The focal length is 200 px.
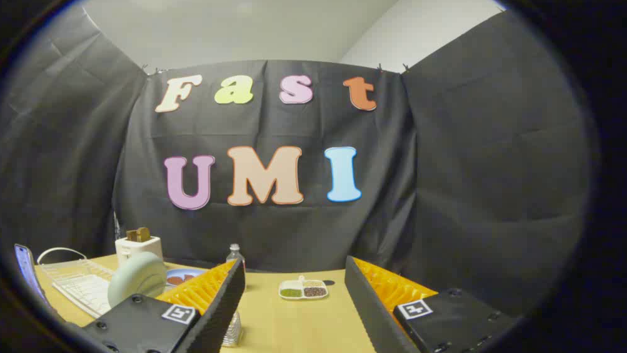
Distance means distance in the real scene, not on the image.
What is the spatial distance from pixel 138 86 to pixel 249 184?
1.162 metres

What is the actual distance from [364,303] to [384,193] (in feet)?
2.982

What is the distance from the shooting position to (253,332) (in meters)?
0.318

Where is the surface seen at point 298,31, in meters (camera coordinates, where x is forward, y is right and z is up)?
(1.850, -0.131, 1.987)

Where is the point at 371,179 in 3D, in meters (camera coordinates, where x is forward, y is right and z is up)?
(0.959, 0.277, -0.018)

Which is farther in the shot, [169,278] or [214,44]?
[214,44]

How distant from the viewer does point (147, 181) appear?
835 mm

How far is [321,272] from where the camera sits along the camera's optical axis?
72.8 centimetres

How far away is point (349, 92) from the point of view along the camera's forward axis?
1096 millimetres

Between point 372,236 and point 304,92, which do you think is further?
point 304,92

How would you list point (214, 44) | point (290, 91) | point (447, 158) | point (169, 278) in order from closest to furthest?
point (169, 278), point (447, 158), point (290, 91), point (214, 44)

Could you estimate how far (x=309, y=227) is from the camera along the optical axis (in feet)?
2.933

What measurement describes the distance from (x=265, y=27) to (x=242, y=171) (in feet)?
6.824

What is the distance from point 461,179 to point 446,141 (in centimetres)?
23.0

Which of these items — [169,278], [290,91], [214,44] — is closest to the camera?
[169,278]

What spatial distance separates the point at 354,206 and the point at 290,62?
108.1 cm

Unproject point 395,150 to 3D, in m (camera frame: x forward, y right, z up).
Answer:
(0.990, 0.423, 0.153)

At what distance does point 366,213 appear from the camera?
2.965 ft

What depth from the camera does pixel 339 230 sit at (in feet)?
2.925

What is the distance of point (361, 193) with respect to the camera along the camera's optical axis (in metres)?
0.947

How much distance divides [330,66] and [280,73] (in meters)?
0.328

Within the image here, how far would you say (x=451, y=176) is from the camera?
0.773m

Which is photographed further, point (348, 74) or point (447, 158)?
point (348, 74)
